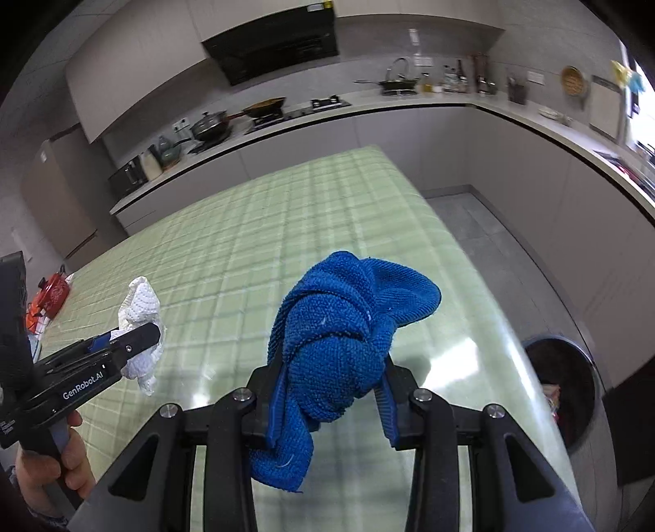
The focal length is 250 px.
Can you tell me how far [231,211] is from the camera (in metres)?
0.458

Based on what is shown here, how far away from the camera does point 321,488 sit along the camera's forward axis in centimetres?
13.7

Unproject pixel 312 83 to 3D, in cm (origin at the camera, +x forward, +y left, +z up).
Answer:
(151.9, 14.0, 156.5)

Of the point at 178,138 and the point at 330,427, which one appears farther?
the point at 178,138

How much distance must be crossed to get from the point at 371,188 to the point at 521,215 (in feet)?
4.572

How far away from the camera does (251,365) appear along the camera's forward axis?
22.2 centimetres

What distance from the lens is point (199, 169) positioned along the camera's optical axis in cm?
144.1

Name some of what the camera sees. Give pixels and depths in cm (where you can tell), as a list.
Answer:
- paper towel (141, 303): 16.0 cm
- bunched blue cloth (340, 340): 8.6 cm
- dark round bin (569, 389)

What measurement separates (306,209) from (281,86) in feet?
6.074

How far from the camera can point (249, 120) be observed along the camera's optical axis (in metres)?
1.670

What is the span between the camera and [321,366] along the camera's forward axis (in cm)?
8.3

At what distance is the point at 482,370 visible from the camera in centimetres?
16.7

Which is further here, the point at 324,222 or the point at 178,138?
the point at 178,138

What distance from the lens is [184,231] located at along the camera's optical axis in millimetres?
469

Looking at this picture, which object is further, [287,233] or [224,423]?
[287,233]

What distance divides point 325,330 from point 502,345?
0.176 metres

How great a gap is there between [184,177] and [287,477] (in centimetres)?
191.4

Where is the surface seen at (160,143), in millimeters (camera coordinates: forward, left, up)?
(1566, 1463, 1201)
